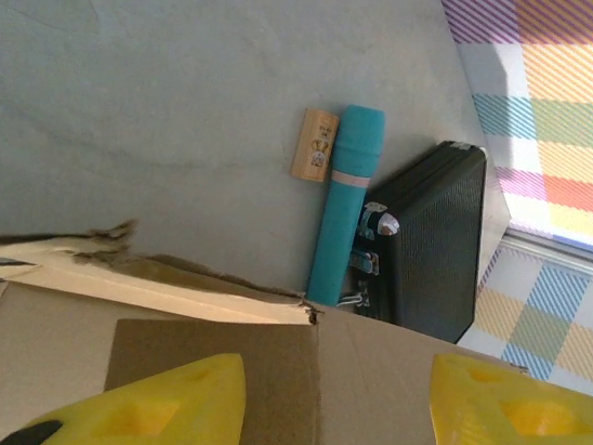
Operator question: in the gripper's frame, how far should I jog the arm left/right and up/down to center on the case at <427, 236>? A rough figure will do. 10 centimetres right; 15 centimetres down
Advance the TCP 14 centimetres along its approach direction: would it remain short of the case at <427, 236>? Yes
